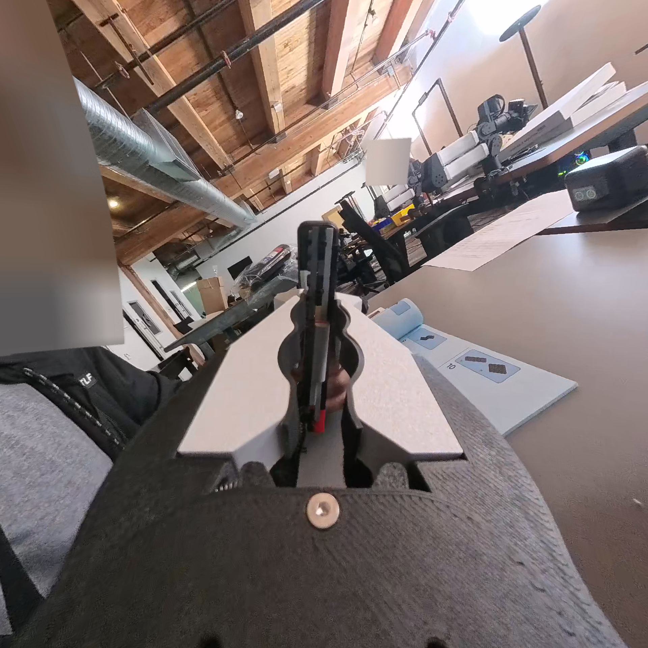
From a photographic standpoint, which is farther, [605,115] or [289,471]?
[605,115]

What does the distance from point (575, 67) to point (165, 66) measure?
447.9 cm

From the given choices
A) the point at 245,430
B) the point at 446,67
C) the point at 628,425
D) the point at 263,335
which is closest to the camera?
the point at 245,430

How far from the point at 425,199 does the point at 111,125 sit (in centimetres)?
238.0

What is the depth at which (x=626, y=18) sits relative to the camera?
8.179ft

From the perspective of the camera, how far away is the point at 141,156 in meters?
2.524

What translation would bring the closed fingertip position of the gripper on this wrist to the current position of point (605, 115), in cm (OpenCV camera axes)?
(96.2, -69.7, 77.5)

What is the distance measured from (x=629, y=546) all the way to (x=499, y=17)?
542.2 cm

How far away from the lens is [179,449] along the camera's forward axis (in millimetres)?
64

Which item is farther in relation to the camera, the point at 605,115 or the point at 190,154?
the point at 190,154

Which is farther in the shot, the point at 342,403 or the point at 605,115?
the point at 605,115

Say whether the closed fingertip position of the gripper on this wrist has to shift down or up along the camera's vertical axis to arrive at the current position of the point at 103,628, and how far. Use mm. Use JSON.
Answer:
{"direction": "down", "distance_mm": 57}

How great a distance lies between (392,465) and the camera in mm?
61

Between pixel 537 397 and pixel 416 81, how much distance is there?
6.663 metres

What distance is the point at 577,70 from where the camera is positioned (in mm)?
2980

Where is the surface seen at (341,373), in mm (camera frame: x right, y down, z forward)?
(16, 46, 249)

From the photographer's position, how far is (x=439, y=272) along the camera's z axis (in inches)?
20.26

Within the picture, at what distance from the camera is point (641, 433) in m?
0.139

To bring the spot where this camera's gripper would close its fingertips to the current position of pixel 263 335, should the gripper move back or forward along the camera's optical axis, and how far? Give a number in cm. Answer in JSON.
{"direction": "back", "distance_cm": 5.1}

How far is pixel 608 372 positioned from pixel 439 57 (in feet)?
20.032

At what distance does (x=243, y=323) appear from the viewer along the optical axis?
111.26 inches

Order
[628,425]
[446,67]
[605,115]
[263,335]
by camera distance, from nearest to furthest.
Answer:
[263,335] → [628,425] → [605,115] → [446,67]

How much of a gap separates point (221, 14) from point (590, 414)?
431.5 centimetres

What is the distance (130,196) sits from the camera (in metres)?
4.740

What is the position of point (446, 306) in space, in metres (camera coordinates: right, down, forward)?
(0.170, -0.024, 0.376)

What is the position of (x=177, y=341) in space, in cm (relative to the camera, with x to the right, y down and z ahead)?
(-103.5, 12.5, 192.3)

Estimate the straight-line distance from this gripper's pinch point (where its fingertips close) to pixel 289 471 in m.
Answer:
0.179
